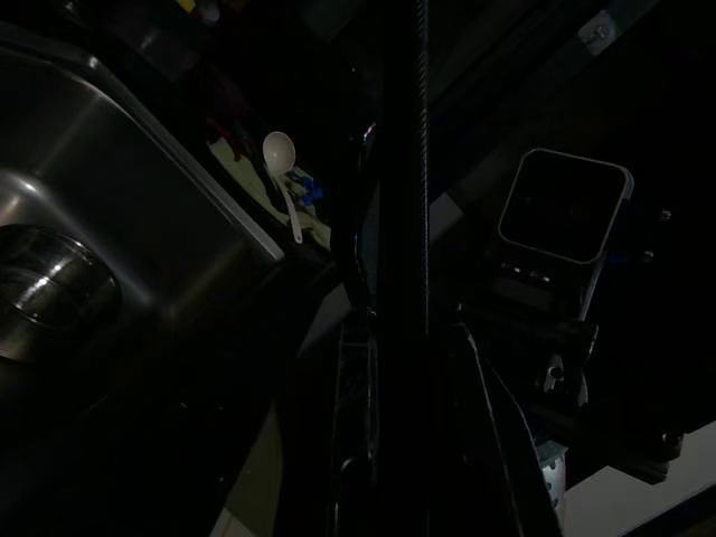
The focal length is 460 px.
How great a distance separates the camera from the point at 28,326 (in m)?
0.50

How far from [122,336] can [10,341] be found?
12.4 cm

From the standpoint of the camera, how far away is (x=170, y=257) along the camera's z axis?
632mm

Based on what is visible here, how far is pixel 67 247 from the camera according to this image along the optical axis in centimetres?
51.0

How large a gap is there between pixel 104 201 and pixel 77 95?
0.445ft

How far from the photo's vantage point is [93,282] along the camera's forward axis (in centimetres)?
52.3

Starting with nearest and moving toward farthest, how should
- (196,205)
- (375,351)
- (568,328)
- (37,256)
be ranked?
(375,351)
(568,328)
(37,256)
(196,205)

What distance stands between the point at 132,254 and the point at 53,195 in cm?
12.1

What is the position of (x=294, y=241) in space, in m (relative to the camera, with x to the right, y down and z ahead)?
(-0.108, -0.041, 0.708)

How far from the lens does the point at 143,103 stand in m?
0.62

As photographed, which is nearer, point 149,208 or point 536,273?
point 536,273

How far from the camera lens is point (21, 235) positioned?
500mm

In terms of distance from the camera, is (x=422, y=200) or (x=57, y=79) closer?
(x=422, y=200)

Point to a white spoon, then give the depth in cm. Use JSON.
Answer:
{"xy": [283, 168], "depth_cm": 83.1}

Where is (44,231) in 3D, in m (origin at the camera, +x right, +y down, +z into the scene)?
(-0.366, -0.041, 0.511)

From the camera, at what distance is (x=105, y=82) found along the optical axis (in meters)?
0.59

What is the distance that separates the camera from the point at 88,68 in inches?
22.76

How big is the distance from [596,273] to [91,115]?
62.0 cm
